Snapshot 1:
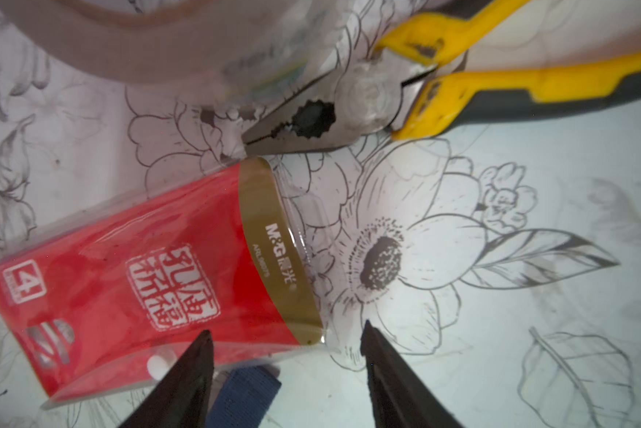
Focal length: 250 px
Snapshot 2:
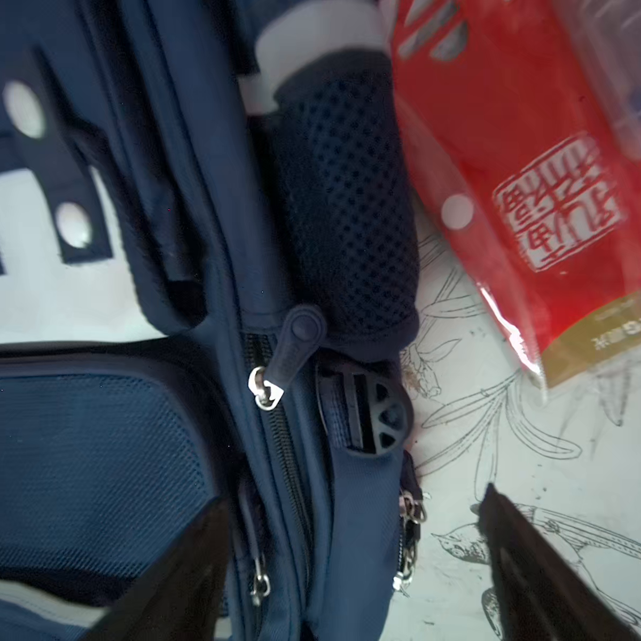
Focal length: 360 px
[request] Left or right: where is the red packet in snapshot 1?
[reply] left
